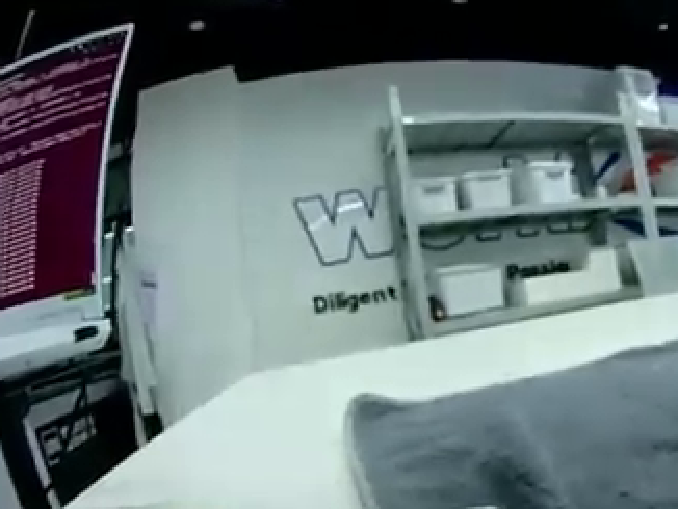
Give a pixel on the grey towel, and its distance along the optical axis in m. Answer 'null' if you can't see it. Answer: [635, 456], 0.18 m
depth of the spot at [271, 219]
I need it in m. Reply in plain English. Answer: The camera is 2.88 m from the spot at [271, 219].
